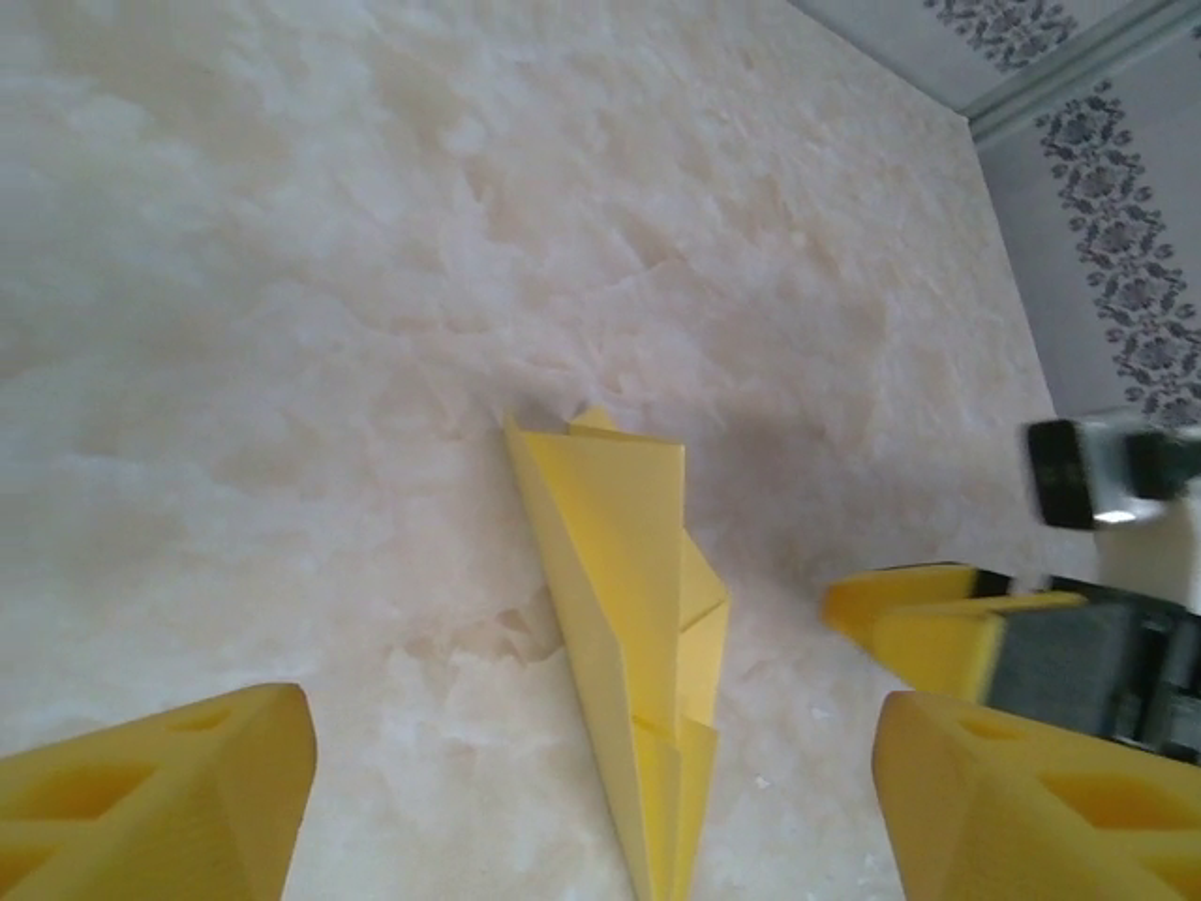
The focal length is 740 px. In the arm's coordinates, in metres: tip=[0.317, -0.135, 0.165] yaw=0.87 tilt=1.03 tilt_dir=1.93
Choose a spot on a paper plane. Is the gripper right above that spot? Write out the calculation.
Paper plane: at (629, 620)
Spot straight below the gripper: (245, 741)
Gap right in the image ≈ 0.101 m
Gap up in the image ≈ 0.039 m
Image right, in the arm's axes = (cos(yaw), sin(yaw)) = (cos(0.87), sin(0.87)) = (0.645, 0.764)
Image up, in the arm's axes = (-sin(yaw), cos(yaw)) = (-0.764, 0.645)
Move = gap right × image right + gap up × image up = 0.101 × (0.645, 0.764) + 0.039 × (-0.764, 0.645) = (0.035, 0.102) m
Target = tip + move = (0.317, -0.135) + (0.035, 0.102) = (0.352, -0.033) m
Length of the move = √(0.035² + 0.102²) = 0.108 m
Lined up (within 0.02 m)? 0.108 ≥ 0.02, so no
